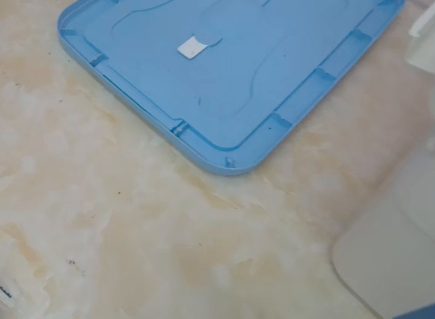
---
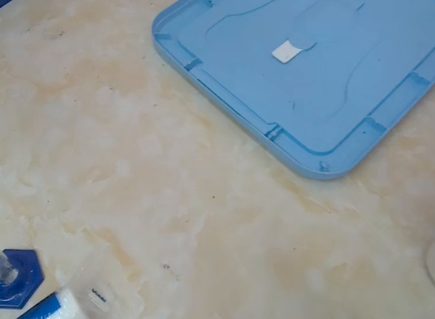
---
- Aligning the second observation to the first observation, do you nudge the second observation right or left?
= left
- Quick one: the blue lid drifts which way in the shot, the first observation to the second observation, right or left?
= right
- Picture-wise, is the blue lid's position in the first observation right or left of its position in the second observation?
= left
